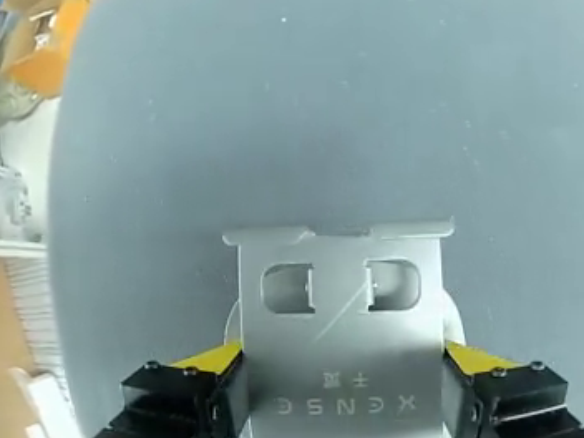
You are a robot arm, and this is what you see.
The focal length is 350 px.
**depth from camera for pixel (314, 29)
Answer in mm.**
195

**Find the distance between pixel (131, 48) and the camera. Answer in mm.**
219

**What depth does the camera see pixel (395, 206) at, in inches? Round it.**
7

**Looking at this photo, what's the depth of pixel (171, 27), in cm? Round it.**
22

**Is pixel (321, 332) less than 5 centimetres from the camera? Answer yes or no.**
no

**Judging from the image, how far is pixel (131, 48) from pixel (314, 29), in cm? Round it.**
14

